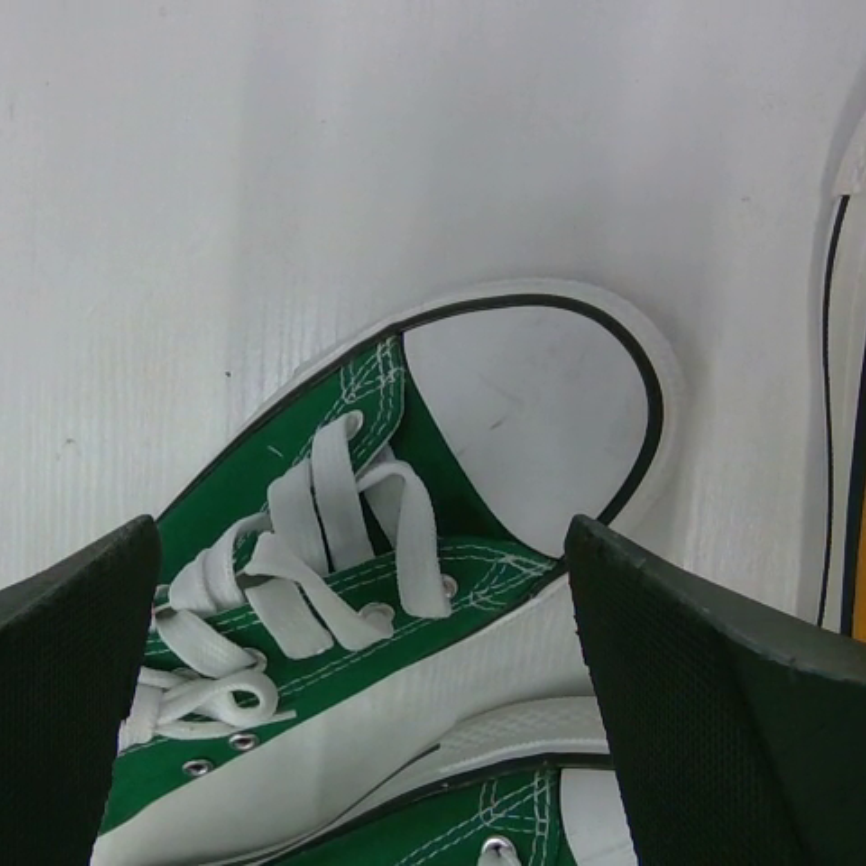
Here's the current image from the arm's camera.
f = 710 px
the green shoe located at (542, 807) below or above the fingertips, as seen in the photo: below
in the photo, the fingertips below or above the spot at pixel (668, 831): above
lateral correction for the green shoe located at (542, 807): 0.047 m to the right
